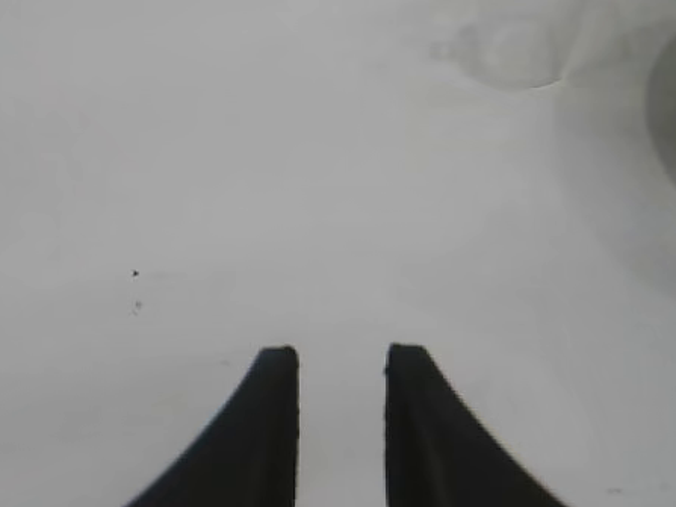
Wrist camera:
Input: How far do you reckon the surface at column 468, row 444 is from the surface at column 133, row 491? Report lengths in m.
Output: 0.283 meters.
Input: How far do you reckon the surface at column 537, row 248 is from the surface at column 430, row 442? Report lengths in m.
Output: 0.314 meters.
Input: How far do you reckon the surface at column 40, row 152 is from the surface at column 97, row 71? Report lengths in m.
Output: 0.068 meters.
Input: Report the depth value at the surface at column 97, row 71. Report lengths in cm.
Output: 48.8 centimeters.
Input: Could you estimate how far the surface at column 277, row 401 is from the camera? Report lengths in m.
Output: 0.101 meters.
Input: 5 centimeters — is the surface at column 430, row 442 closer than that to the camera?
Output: No.
